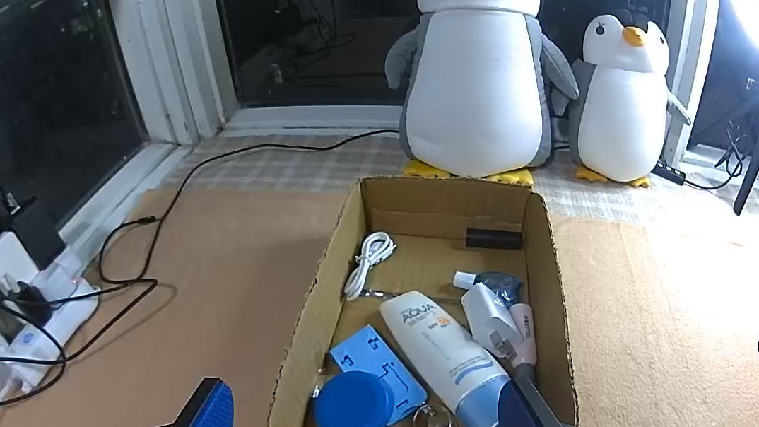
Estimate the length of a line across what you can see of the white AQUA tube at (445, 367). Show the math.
Actual size ≈ 4.4 cm
Edge pixels: (427, 384), (475, 341)
Size in the image = √((475 − 427)² + (384 − 341)²) = 64 px
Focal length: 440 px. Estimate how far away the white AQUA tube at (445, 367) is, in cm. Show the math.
Depth = focal length × actual size ÷ size in the image = 440 × 4.4 ÷ 64 = 30.3 cm
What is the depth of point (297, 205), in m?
0.476
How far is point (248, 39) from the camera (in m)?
0.573
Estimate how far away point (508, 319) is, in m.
0.291
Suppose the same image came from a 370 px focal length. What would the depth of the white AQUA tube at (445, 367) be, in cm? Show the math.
Depth = focal length × actual size ÷ size in the image = 370 × 4.4 ÷ 64 = 25.4 cm
